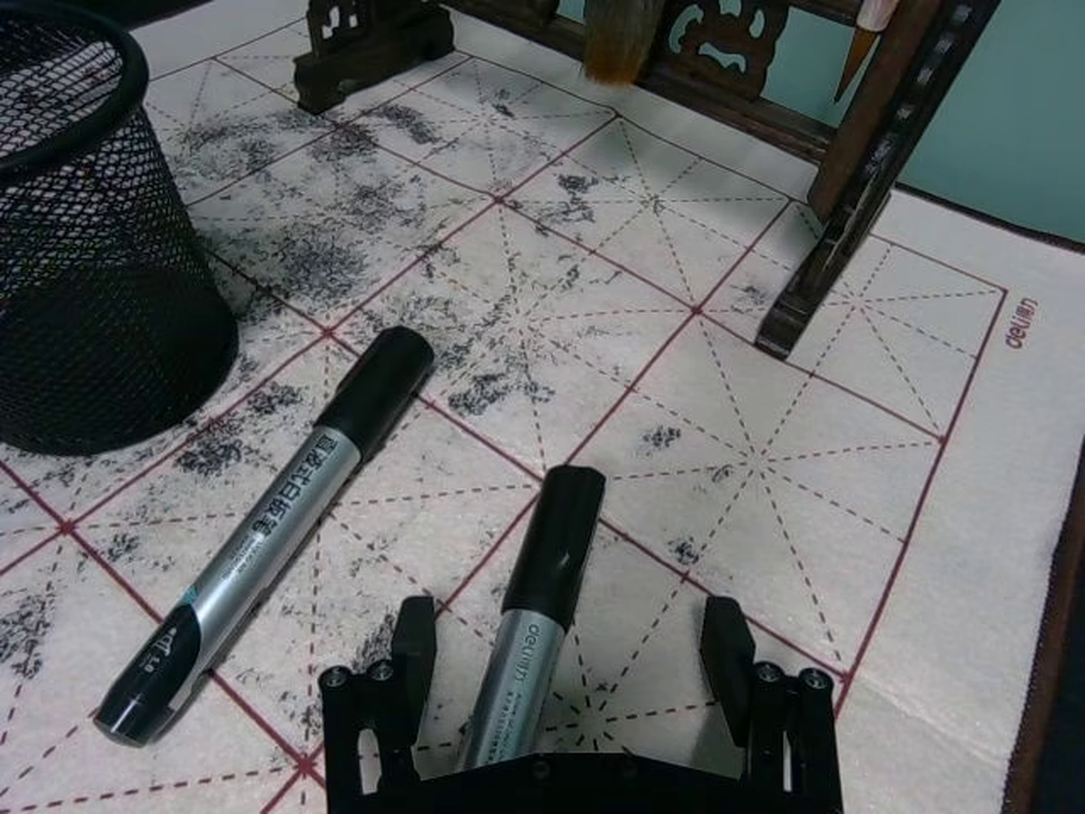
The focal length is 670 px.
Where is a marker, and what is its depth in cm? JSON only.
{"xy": [370, 399], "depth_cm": 20.6}
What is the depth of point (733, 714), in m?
0.138
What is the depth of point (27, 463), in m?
0.200
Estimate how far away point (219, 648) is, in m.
0.172
